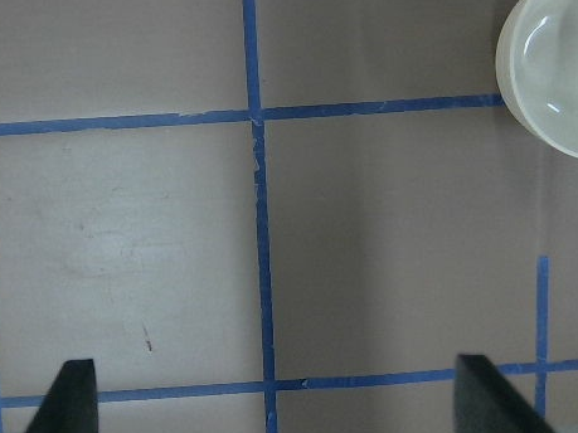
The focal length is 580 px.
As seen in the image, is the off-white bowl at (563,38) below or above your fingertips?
above
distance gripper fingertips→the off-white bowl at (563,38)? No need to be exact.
0.44 m
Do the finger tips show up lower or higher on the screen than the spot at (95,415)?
higher
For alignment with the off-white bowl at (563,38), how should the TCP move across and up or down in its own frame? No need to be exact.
right 0.26 m, up 0.12 m
